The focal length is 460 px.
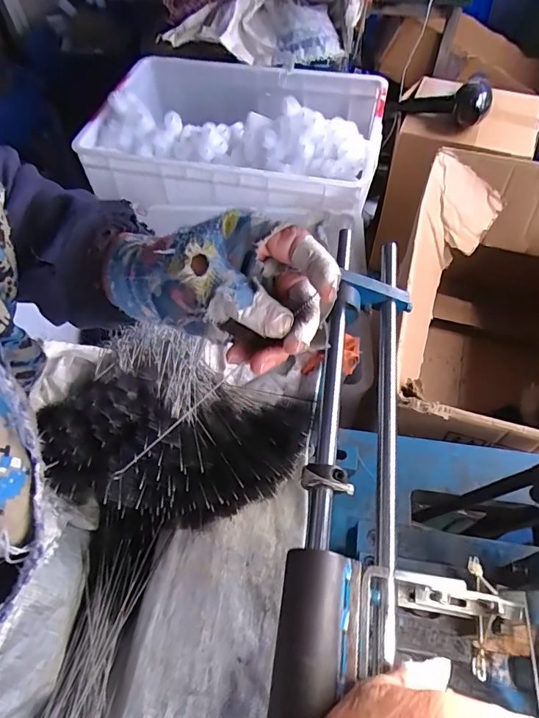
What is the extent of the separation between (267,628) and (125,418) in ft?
0.685

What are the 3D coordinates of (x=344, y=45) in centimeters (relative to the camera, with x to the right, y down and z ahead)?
(19.1, -80.1, 117.0)

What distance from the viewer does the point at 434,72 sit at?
4.272 feet

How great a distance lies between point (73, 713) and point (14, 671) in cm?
5.6

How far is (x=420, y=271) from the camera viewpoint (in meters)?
0.735

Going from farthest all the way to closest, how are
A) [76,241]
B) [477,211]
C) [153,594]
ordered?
[477,211] → [153,594] → [76,241]

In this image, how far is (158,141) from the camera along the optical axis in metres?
0.988

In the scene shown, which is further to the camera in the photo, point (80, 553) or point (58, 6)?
point (58, 6)

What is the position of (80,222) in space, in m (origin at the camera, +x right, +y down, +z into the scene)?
(-0.124, -0.090, 0.299)

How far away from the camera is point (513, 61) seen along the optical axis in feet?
4.516

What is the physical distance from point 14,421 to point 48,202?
167 mm

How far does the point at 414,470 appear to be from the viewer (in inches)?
18.00

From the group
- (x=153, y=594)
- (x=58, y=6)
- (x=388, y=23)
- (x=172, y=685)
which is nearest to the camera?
(x=172, y=685)

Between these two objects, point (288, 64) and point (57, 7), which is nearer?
point (288, 64)

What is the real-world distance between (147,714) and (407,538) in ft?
0.839

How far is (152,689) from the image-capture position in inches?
14.09

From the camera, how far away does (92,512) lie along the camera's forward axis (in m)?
0.446

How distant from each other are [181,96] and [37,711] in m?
1.263

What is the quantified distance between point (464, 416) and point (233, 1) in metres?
1.161

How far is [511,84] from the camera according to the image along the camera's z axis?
122.3cm

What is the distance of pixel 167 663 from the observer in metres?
0.371

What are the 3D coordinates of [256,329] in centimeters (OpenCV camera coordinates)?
(-0.7, -1.6, 25.2)

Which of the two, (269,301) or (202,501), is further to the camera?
(202,501)
